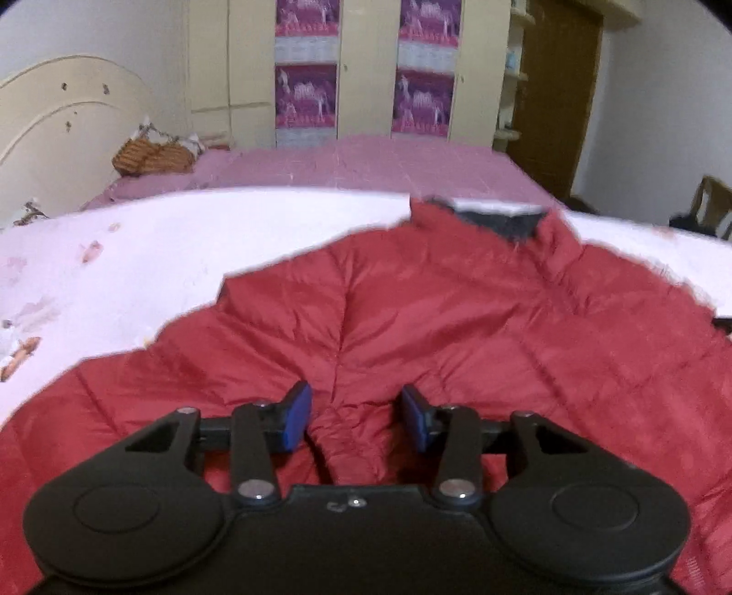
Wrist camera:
How far away does point column 415, row 294 sit from the point where this was shot? [metres] Format: JSON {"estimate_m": 0.21}
How far away does point column 217, row 135 sit from the point where this was shot? [metres] Format: JSON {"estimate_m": 1.90}
How far away does point column 594, row 110 sit from the point where this was shot? [metres] Format: JSON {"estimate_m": 2.12}
How far away does point column 250, row 70 sit from the point where this was shot? [metres] Format: JSON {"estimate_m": 1.66}
How far away does point column 310, row 166 sit from the point where this was shot? [metres] Format: JSON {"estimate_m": 1.34}
How far away does point column 357, row 163 sit from the point where this was shot? [metres] Format: JSON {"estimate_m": 1.34}
